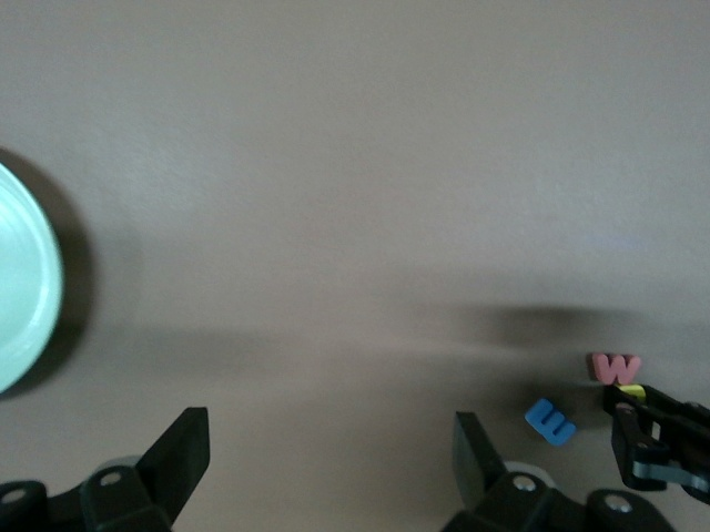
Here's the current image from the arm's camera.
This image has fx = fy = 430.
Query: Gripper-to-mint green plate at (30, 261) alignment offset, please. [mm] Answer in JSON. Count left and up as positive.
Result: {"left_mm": 229, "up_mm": 56}
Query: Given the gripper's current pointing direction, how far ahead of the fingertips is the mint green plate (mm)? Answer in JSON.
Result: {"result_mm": 152}
